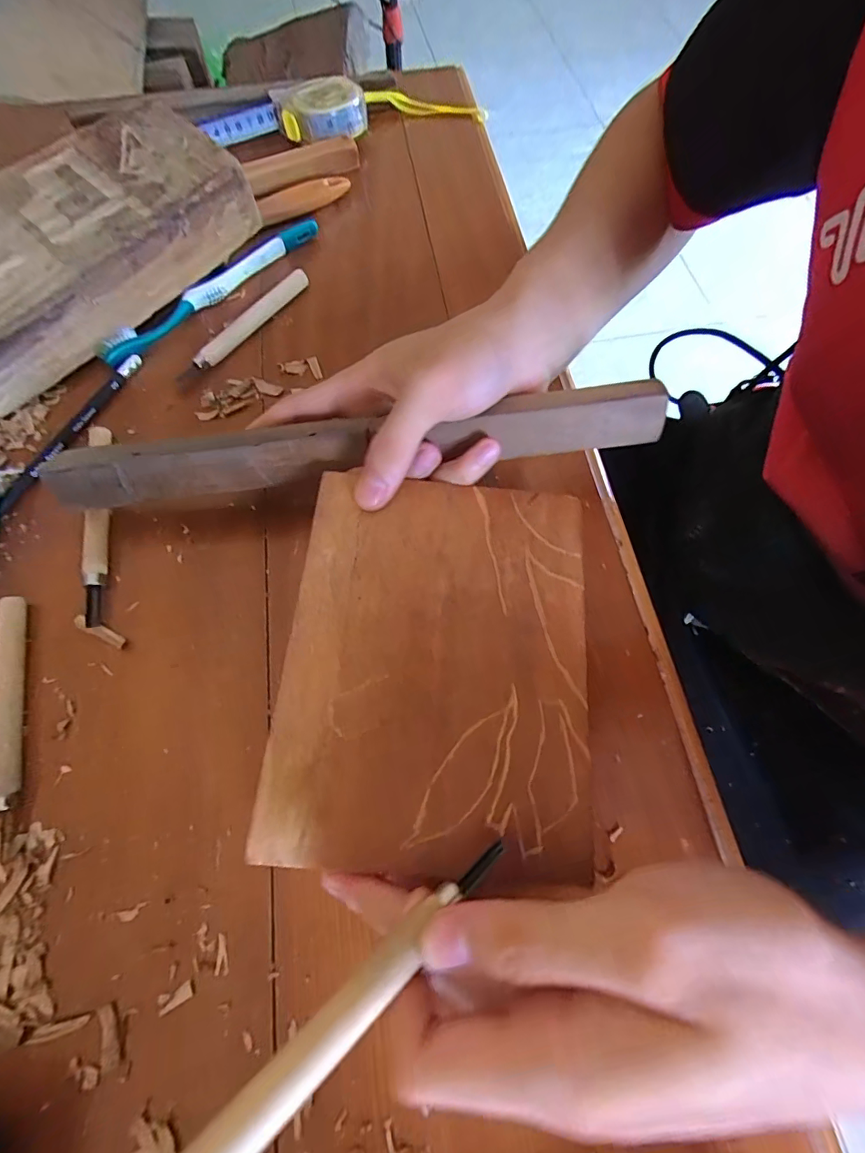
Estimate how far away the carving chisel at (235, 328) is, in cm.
32.8
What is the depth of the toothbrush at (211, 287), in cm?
34.6
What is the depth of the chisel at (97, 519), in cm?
27.2
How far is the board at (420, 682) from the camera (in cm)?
20.9
